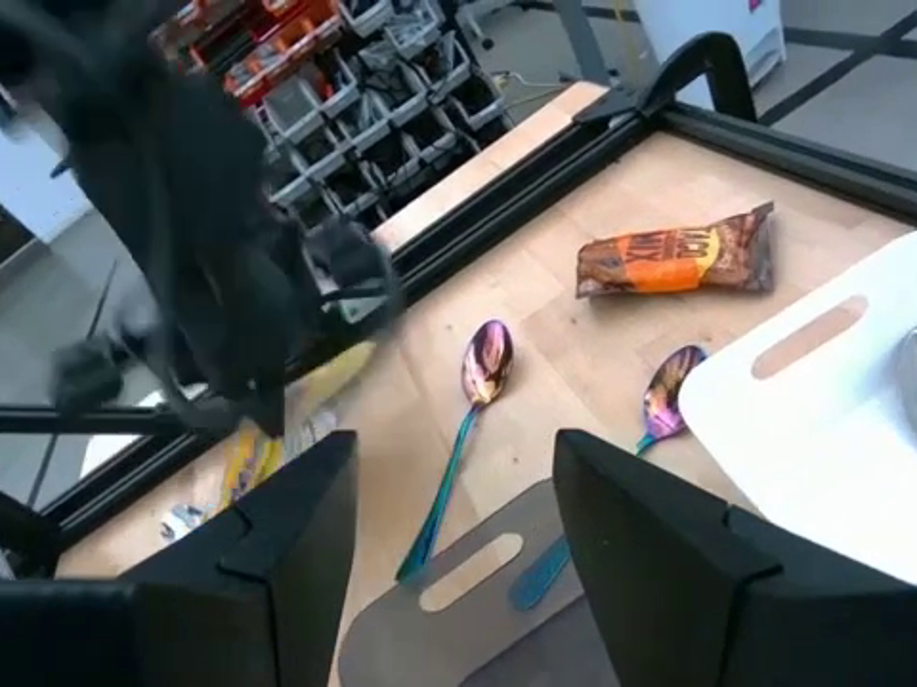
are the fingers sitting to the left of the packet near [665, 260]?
Yes
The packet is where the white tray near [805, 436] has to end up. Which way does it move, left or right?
Left
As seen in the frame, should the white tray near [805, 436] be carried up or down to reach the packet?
Up
